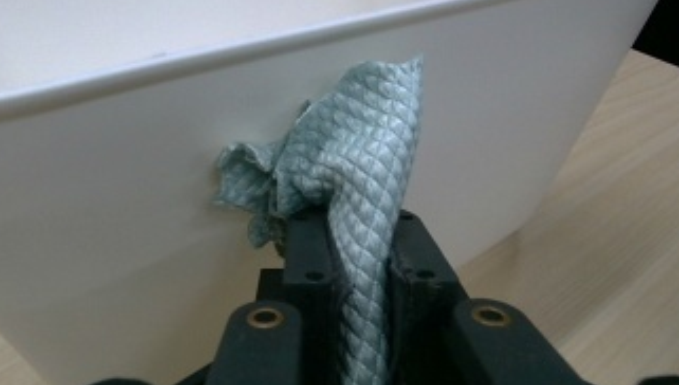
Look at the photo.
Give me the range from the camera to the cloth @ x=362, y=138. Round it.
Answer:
9cm
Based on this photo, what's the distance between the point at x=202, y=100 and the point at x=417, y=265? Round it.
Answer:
5cm
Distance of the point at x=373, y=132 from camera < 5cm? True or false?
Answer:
false
